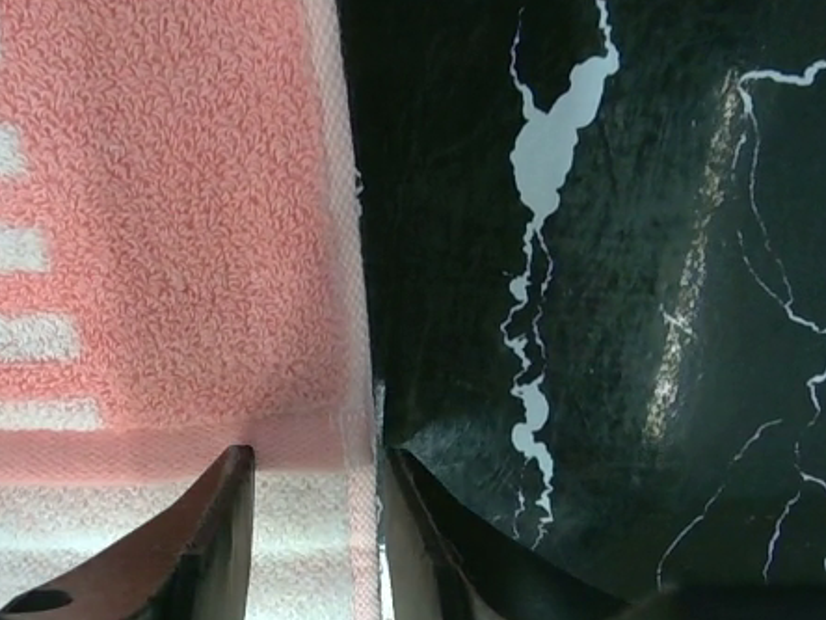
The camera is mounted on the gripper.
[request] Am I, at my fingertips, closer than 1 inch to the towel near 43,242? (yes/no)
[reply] No
